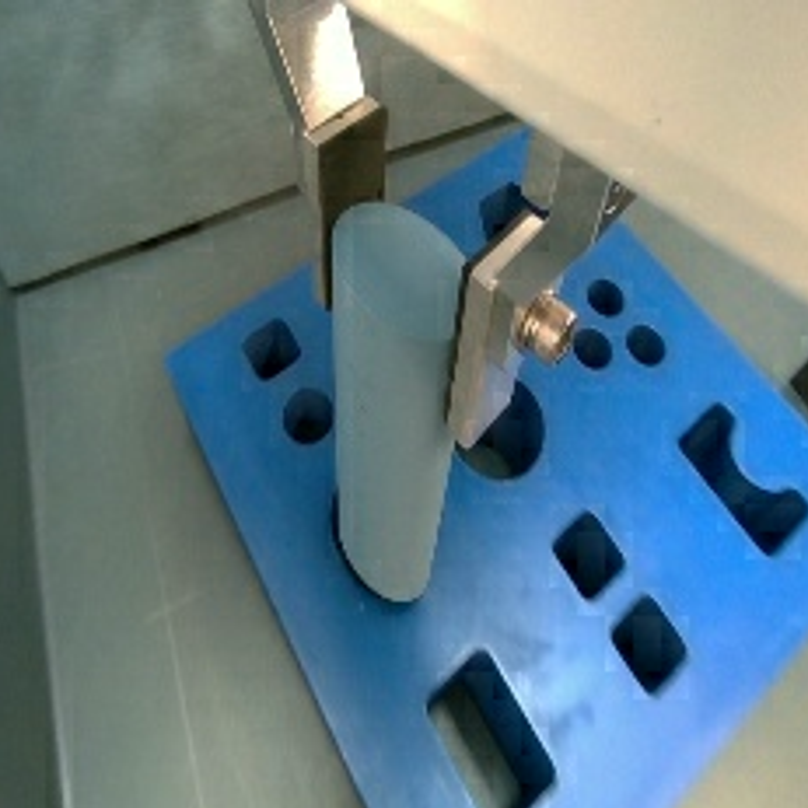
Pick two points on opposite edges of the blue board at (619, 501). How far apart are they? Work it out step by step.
Actual size ~ 23.3 cm
Opposite edges: (298, 651), (796, 420)
Size in pixels = sqrt((796 - 298)**2 + (651 - 420)**2) = 549 px
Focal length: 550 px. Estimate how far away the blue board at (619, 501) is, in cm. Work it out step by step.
Distance from the camera = focal length * actual size / size in pixels = 550 * 23.3 / 549 = 23.3 cm
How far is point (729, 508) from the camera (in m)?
0.250
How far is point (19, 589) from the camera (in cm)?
25.1
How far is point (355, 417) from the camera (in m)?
0.150
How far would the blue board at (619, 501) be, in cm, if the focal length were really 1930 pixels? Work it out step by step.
Distance from the camera = focal length * actual size / size in pixels = 1930 * 23.3 / 549 = 81.9 cm
